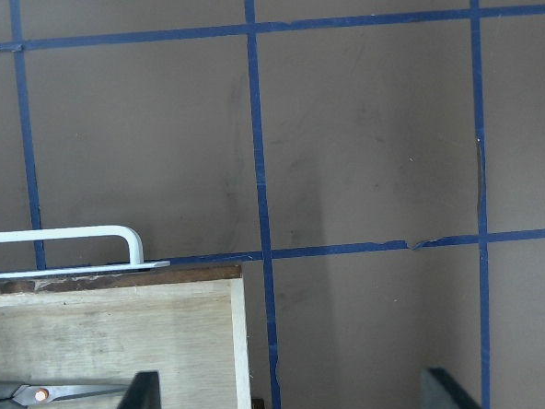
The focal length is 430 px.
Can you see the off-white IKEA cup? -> nope
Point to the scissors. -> (23, 397)
